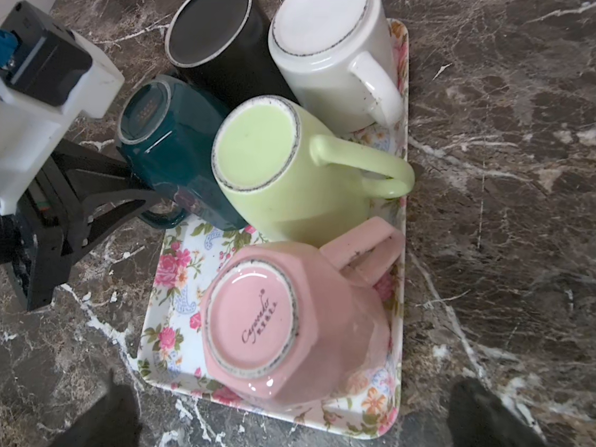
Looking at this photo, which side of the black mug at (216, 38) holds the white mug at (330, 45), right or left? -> right
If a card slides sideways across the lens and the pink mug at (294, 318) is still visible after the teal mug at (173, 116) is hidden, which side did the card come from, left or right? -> left
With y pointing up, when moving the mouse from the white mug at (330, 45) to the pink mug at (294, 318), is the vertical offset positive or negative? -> negative
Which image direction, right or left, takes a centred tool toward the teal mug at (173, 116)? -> left
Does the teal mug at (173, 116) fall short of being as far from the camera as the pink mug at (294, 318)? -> no
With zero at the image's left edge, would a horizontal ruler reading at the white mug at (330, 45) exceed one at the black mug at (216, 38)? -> yes
